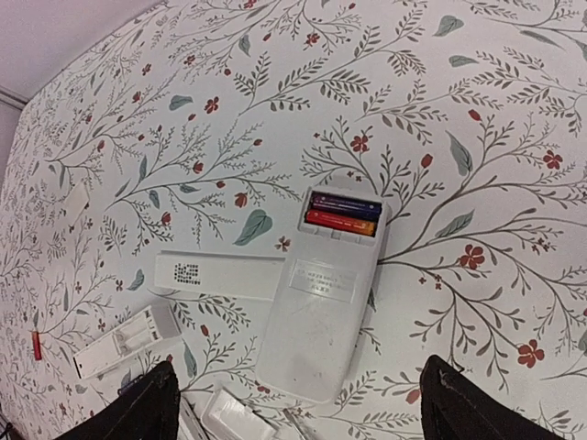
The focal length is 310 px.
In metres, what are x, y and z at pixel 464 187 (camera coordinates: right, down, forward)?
(0.107, -0.020, 0.178)

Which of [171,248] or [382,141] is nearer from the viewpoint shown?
[382,141]

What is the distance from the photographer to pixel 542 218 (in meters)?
0.155

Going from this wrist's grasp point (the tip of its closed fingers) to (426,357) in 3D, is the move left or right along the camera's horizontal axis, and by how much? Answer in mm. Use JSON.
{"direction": "right", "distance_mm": 79}

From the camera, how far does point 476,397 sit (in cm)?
6.2

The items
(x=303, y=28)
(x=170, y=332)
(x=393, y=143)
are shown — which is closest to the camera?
(x=393, y=143)

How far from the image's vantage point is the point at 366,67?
0.715 feet

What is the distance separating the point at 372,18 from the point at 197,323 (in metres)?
0.290

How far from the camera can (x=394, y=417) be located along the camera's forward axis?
0.165 meters

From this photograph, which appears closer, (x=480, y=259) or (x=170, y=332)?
(x=480, y=259)

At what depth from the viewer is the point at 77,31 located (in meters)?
0.397

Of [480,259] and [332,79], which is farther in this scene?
[332,79]

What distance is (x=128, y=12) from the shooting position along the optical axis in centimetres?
38.3

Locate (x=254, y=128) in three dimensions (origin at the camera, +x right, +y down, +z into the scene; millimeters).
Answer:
(-32, -72, 242)

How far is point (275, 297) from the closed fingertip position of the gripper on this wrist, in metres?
0.091

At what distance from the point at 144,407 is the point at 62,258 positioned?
1.156ft

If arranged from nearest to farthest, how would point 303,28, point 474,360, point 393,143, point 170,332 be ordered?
point 474,360, point 393,143, point 170,332, point 303,28

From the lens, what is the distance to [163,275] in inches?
9.50

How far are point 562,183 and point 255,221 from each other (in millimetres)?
218

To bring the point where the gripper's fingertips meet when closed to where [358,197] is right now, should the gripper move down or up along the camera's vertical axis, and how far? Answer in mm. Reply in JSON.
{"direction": "up", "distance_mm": 65}

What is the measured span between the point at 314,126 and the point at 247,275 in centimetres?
11.8

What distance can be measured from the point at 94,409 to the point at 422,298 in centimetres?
35.6

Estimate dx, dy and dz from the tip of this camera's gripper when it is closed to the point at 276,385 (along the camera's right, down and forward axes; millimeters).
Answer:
(-12, 47, 74)

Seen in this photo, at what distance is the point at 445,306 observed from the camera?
0.557 ft

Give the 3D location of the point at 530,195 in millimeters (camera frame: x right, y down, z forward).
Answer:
(150, -14, 161)

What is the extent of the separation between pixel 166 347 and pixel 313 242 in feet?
0.526

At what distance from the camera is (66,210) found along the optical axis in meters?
0.330
